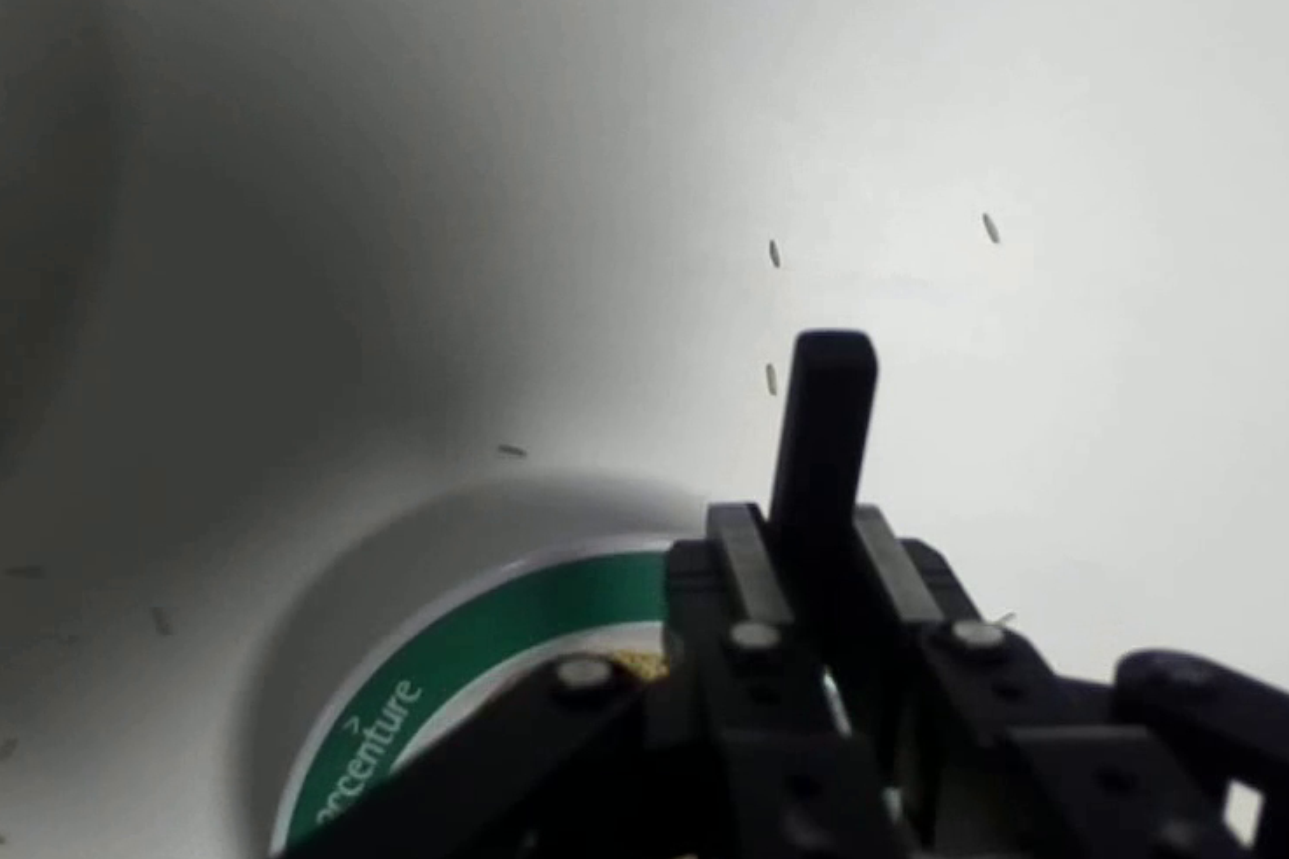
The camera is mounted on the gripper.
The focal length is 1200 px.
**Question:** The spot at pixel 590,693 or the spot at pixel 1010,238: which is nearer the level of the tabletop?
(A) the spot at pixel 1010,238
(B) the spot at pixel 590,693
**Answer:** A

